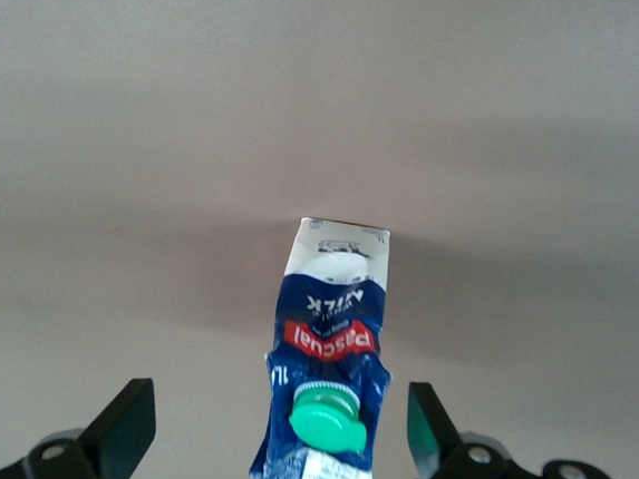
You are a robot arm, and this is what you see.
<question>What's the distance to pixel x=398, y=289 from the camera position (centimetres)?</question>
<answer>about 37.9 cm</answer>
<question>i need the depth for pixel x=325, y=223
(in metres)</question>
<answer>about 0.350 m</answer>
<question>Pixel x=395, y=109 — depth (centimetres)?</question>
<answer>about 32.2 cm</answer>
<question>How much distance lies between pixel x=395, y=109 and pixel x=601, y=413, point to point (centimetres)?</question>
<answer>about 34.4 cm</answer>
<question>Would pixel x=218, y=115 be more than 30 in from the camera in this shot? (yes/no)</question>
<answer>no</answer>
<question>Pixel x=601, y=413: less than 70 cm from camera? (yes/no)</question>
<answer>yes</answer>
